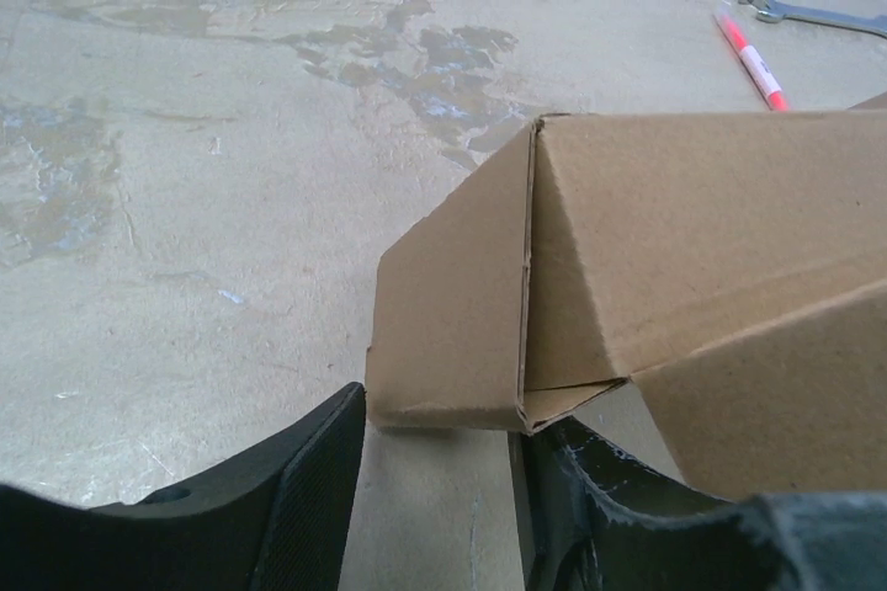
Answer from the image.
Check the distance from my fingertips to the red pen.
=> 0.342 metres
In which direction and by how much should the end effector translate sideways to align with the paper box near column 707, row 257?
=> 0.054 metres to the right
